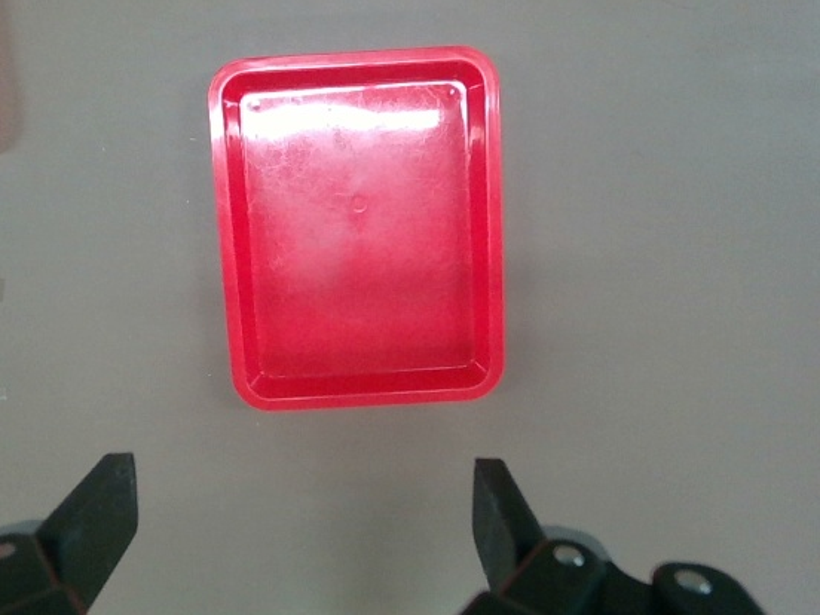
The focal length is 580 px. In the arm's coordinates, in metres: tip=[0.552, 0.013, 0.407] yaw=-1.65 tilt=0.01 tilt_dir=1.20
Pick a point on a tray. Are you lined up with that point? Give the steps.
Tray: at (355, 161)
Going straight down, the gripper lands at: (339, 274)
Offset right in the image: about 0.018 m
Offset up in the image: about 0.111 m
Image right, in the arm's axes = (cos(yaw), sin(yaw)) = (cos(-1.65), sin(-1.65)) = (-0.079, -0.997)
Image up, in the arm's axes = (-sin(yaw), cos(yaw)) = (0.997, -0.079)
Move = offset right * image right + offset up * image up = 0.018 * (-0.079, -0.997) + 0.111 * (0.997, -0.079) = (0.109, -0.027) m
New position = tip + move = (0.552, 0.013) + (0.109, -0.027) = (0.661, -0.014) m
Distance to move = sqrt(0.109^2 + (-0.027)^2) = 0.112 m
Lined up (within 0.02 m)? 0.112 >= 0.02, so no
